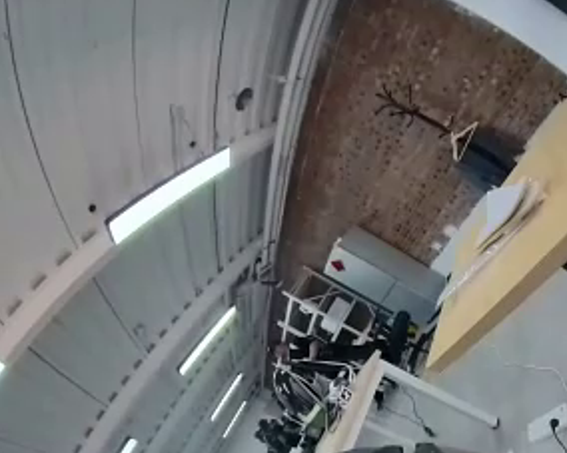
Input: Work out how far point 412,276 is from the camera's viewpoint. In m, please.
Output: 3.42 metres
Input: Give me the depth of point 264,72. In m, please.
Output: 3.24 metres
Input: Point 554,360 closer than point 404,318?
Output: yes
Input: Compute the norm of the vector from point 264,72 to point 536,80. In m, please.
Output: 2.58 metres
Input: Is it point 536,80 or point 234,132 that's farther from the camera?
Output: point 234,132
